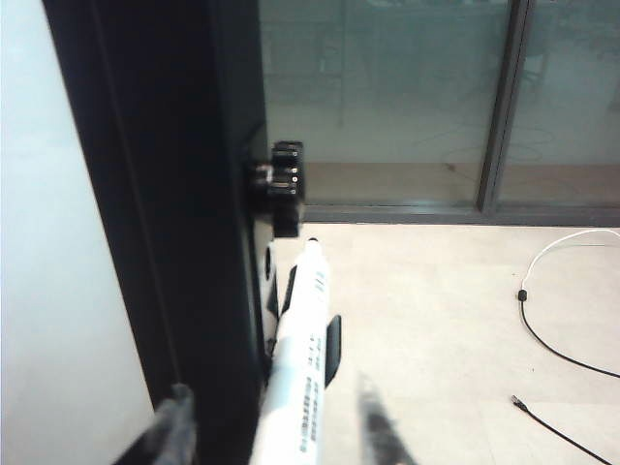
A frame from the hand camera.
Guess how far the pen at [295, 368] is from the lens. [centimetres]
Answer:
Looks like 11.3 centimetres.
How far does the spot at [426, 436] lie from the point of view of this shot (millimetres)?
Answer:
I'd estimate 1011 millimetres.
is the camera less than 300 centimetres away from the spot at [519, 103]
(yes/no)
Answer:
Yes
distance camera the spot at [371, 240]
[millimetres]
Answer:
Approximately 1774 millimetres.
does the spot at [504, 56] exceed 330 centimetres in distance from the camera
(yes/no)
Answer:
No
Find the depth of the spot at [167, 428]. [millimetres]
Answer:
Maybe 89 millimetres.
